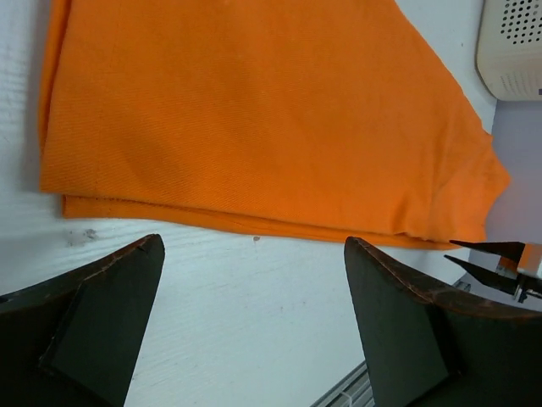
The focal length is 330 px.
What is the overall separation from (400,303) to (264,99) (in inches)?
6.80

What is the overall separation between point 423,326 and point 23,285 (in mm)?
162

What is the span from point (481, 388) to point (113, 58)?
174 mm

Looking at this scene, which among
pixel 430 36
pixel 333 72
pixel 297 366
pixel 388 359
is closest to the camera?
pixel 388 359

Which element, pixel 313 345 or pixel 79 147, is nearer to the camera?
pixel 79 147

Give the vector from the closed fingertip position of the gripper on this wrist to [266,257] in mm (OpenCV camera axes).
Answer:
(7, 24, 118)

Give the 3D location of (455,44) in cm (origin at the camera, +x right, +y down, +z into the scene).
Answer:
(29.8, -25.3, 51.4)

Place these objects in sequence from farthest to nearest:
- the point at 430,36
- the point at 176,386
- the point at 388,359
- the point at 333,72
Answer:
the point at 430,36, the point at 333,72, the point at 176,386, the point at 388,359

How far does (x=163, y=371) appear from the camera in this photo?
8.38 inches

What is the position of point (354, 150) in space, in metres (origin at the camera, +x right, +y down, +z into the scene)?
(0.089, -0.056, 0.329)

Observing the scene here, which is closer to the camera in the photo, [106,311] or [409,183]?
[106,311]

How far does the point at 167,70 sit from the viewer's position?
169 millimetres

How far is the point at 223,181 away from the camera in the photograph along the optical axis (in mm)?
208

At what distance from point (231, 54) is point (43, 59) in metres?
0.10

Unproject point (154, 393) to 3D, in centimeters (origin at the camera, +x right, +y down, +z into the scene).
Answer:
(-7.0, 11.9, 21.0)

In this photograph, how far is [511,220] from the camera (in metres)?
0.87

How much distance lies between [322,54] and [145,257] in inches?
8.52

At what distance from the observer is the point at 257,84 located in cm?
21.7

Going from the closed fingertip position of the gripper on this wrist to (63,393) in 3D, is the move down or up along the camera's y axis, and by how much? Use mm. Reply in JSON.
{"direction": "down", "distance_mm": 29}

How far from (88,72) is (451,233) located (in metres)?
0.67

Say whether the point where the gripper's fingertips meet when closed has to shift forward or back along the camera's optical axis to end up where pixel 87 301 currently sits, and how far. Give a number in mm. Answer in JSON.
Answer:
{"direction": "back", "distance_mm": 60}

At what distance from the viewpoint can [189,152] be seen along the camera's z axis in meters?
0.19

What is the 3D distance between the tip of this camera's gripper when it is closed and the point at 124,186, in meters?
0.07

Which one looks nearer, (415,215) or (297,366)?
(297,366)

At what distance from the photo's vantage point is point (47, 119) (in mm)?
141

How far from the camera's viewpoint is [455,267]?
781mm

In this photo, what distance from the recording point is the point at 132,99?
160mm
